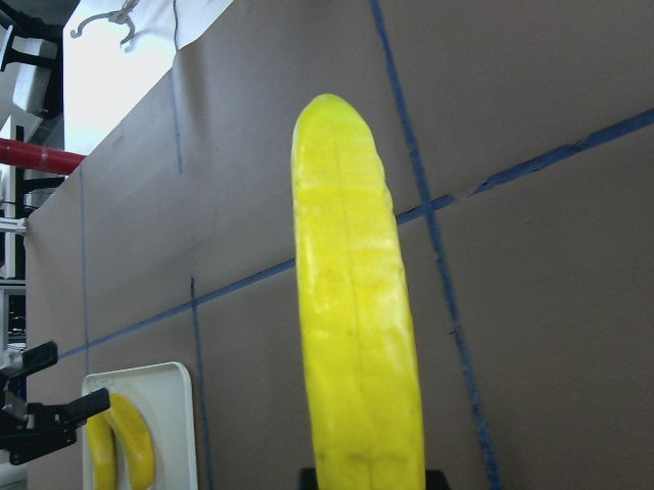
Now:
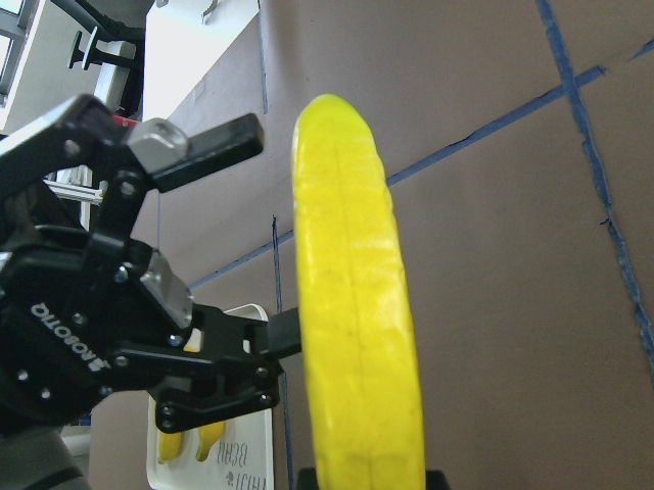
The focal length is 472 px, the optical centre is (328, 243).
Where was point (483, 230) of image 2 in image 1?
hidden
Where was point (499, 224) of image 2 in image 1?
hidden
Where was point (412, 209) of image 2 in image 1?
hidden
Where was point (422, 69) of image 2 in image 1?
hidden
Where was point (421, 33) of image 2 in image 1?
hidden
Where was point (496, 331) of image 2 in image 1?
hidden
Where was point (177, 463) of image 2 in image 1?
out of view
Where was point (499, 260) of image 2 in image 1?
hidden
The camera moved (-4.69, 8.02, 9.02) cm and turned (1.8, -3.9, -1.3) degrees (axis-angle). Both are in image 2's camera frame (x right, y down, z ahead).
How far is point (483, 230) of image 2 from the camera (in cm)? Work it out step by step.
Match in image 1: hidden, so can't triangulate
Depth ≈ 40.4 cm
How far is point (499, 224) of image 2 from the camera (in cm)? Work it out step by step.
Match in image 1: hidden, so can't triangulate
Depth ≈ 39.4 cm
